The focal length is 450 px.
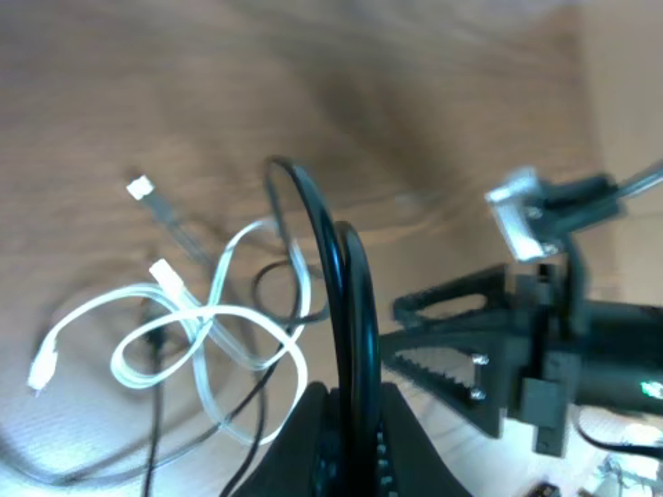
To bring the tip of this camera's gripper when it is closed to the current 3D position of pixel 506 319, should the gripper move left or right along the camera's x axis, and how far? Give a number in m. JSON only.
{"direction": "right", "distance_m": 0.082}

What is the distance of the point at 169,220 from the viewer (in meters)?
0.350

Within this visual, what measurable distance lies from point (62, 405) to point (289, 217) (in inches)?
8.67

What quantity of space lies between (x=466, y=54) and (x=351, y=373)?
0.607 m

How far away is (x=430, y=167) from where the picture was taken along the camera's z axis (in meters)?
0.529

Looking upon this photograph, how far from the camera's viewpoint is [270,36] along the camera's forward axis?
415mm

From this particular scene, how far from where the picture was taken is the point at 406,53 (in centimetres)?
52.2

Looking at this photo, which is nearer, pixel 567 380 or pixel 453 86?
pixel 567 380

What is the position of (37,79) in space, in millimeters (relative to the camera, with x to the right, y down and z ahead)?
(-196, -113, 308)

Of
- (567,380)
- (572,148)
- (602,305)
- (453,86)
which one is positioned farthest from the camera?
(572,148)

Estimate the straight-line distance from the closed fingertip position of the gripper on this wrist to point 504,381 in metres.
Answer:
0.146

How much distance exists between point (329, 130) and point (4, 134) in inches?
10.23

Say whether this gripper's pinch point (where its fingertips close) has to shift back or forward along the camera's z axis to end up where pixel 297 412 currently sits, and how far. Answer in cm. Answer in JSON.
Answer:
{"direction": "back", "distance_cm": 1.7}

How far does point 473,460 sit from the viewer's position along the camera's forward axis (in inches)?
21.01

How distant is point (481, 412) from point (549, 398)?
0.036m

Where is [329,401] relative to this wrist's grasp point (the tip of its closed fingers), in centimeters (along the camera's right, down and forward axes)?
(-0.4, -0.5, -1.0)

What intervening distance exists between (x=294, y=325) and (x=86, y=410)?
0.170m

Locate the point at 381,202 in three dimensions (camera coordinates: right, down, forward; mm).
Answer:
(54, -50, 479)

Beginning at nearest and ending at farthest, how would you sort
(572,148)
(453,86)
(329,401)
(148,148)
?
1. (329,401)
2. (148,148)
3. (453,86)
4. (572,148)

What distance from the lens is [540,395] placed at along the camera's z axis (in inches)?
8.08

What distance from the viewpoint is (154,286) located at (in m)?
0.340

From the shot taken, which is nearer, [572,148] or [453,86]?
[453,86]

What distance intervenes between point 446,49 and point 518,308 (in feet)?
1.477

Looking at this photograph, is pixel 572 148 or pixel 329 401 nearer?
pixel 329 401

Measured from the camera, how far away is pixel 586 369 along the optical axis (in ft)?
0.703

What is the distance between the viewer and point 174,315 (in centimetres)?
34.3

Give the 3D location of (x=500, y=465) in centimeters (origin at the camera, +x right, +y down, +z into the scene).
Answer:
(21.9, 28.1, 56.5)
